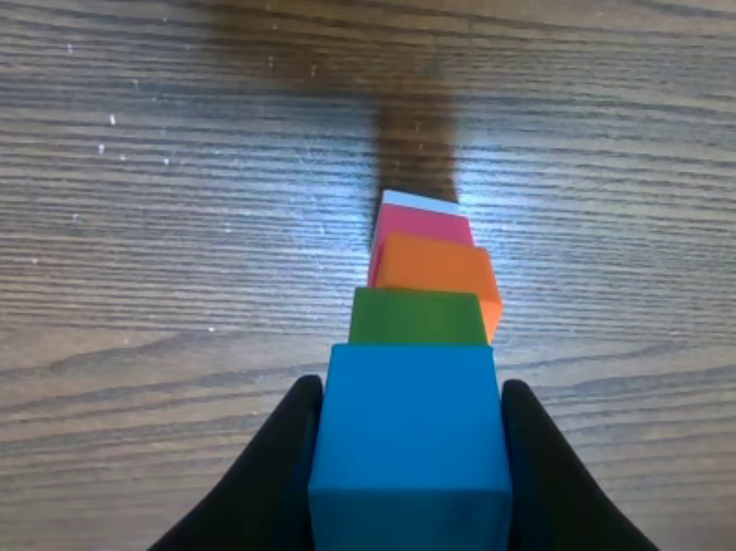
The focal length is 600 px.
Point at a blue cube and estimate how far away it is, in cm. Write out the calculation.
Location: (412, 478)
Endpoints: (317, 447), (504, 447)
Span in the image = 504 − 317 = 187 px
True span ≈ 2.5 cm
Distance from the camera = focal length × true span ÷ span in the image = 600 × 2.5 ÷ 187 = 8.0 cm
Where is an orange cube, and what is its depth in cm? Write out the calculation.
Location: (429, 264)
Endpoints: (385, 246), (500, 302)
Span in the image = √((500 − 385)² + (302 − 246)²) = 128 px
True span ≈ 2.9 cm
Distance from the camera = focal length × true span ÷ span in the image = 600 × 2.9 ÷ 128 = 13.6 cm
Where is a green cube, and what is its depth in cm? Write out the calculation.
Location: (400, 315)
Endpoints: (352, 315), (482, 317)
Span in the image = √((482 − 352)² + (317 − 315)²) = 130 px
True span ≈ 2.4 cm
Distance from the camera = focal length × true span ÷ span in the image = 600 × 2.4 ÷ 130 = 11.1 cm
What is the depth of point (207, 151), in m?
0.193
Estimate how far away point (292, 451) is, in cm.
7.7
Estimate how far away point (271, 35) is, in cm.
17.9
